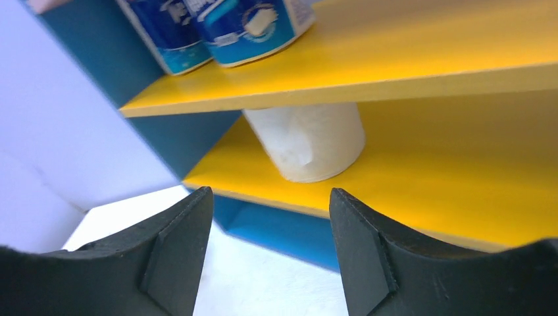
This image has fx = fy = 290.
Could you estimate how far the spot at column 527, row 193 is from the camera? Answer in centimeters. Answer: About 20.5 centimeters.
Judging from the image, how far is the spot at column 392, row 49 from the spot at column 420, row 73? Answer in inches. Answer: About 1.5 inches.
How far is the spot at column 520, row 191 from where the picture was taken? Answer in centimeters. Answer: About 20.9 centimeters.
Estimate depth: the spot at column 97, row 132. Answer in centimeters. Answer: About 63.6 centimeters.
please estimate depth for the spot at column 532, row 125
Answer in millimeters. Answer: About 247 millimeters.
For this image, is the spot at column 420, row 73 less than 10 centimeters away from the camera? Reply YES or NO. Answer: NO.
